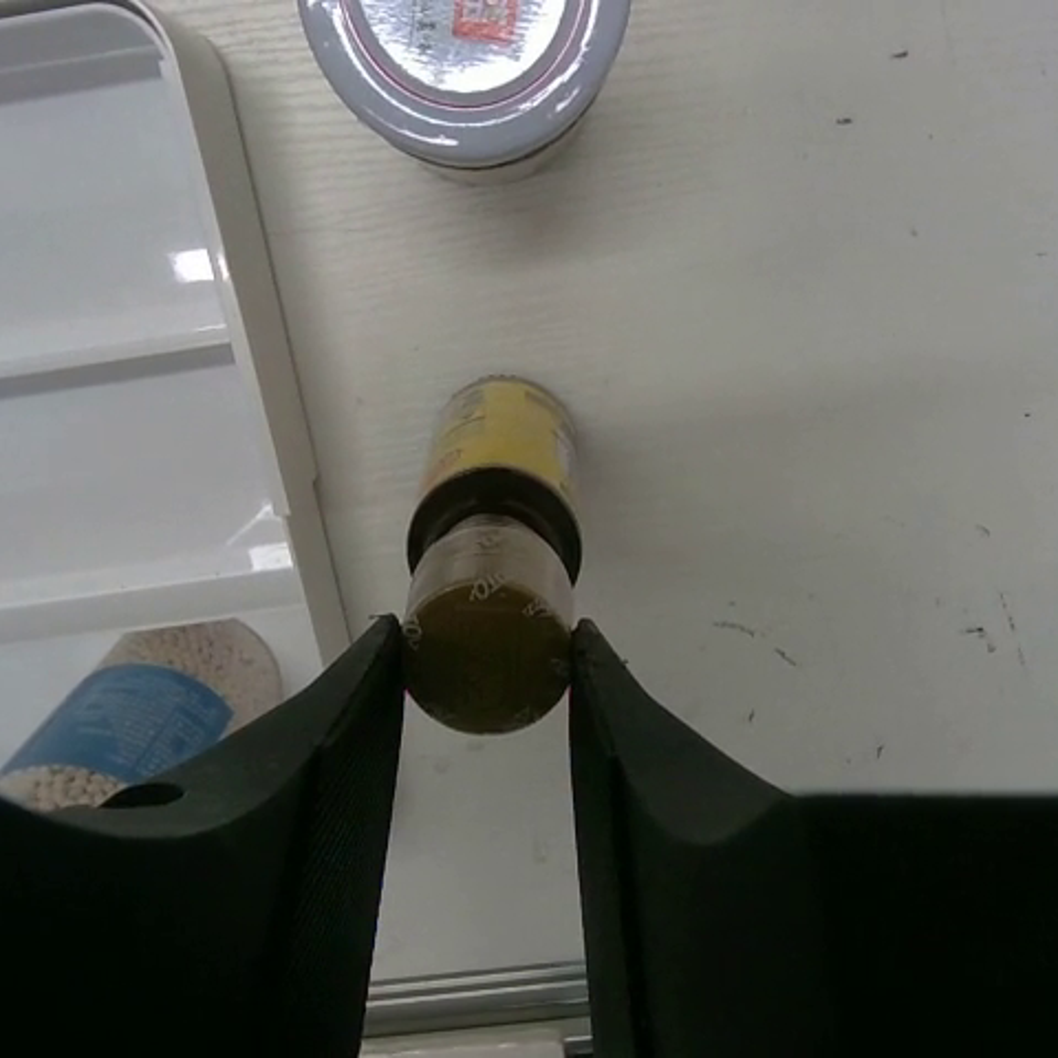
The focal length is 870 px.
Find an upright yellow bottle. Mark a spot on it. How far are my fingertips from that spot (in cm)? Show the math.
Where the fingertips would meet: pixel (488, 638), depth ≈ 14.9 cm
Upright yellow bottle: pixel (505, 457), depth ≈ 17.9 cm
Forward = object depth - fingertip depth = 17.9 - 14.9 = 3.0 cm
Right of the fingertips ≈ 0.2 cm
Down from the fingertips ≈ -3.4 cm
Distance = √(forward² + right² + down²) = √(3.0² + 0.2² + (-3.4)²) = 4.5 cm
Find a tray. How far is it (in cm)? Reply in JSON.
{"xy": [18, 265], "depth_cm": 25.2}
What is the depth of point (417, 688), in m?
0.138
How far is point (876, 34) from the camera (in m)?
0.238
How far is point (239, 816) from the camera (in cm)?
6.6
